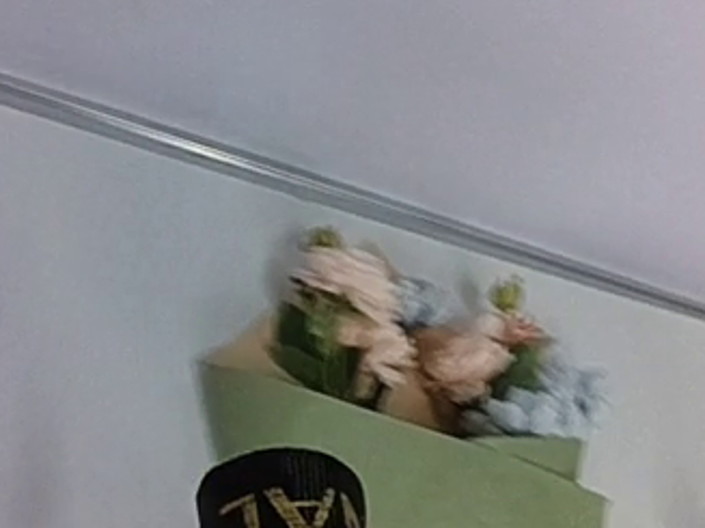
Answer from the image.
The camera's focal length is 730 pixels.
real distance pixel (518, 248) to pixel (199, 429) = 41.2 centimetres
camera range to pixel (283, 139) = 64.4 centimetres
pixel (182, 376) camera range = 48.9 centimetres
